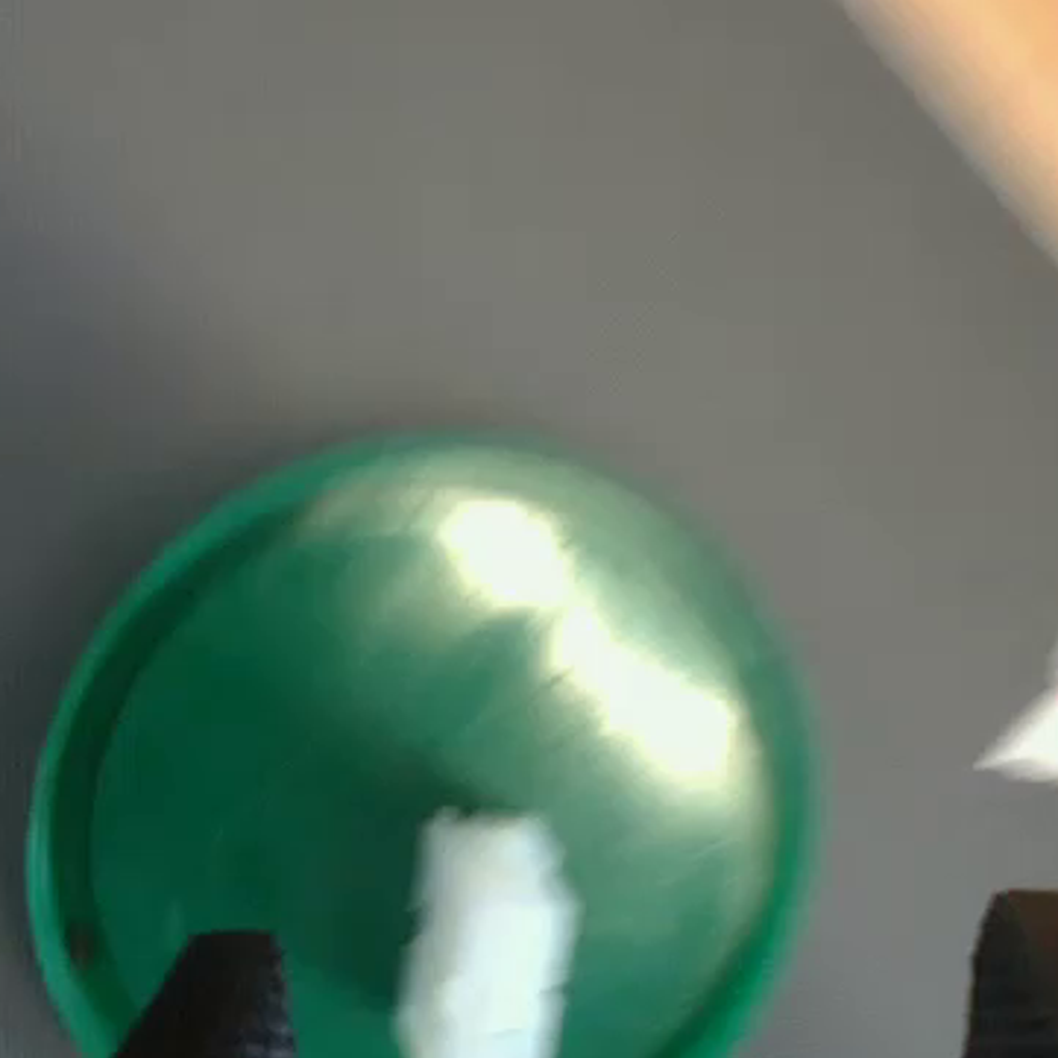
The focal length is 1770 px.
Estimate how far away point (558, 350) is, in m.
0.201
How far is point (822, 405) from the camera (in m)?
0.210
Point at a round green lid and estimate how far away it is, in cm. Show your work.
Position in the image: (405, 631)
Opposite edges: (113, 612), (743, 1024)
Apparent size = sqrt((743 - 113)^2 + (1024 - 612)^2) = 753 px
Physical size ≈ 9.2 cm
Depth = focal length * physical size / apparent size = 1770 * 9.2 / 753 = 21.6 cm
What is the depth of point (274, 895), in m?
0.206
